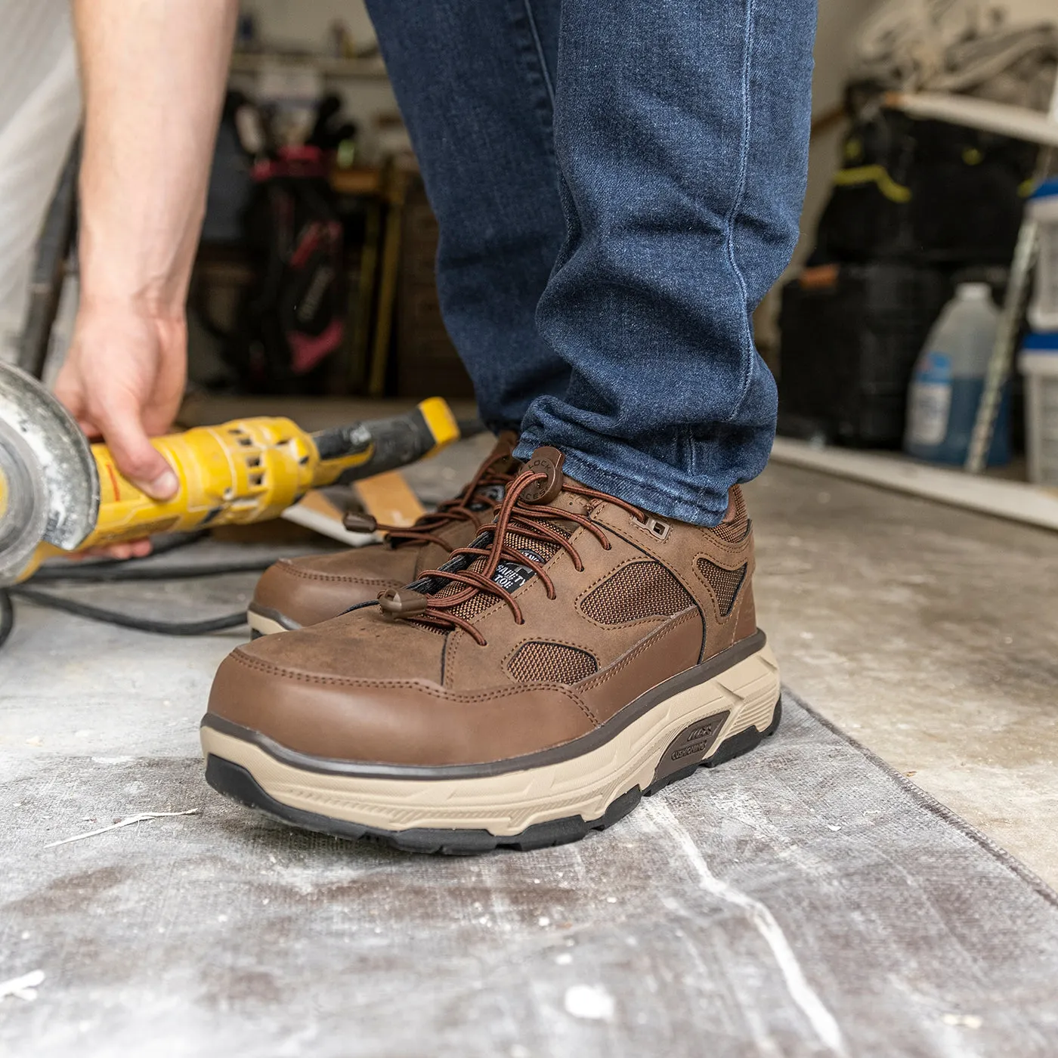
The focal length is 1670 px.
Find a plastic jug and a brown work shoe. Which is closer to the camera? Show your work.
Plastic jug: at (957, 382), depth ~ 234.3 cm
Brown work shoe: at (507, 682), depth ~ 84.8 cm
Comparison: 84.8 < 234.3
Closer: brown work shoe
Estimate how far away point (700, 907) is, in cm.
78.7
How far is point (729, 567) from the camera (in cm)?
95.0
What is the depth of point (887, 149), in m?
2.54
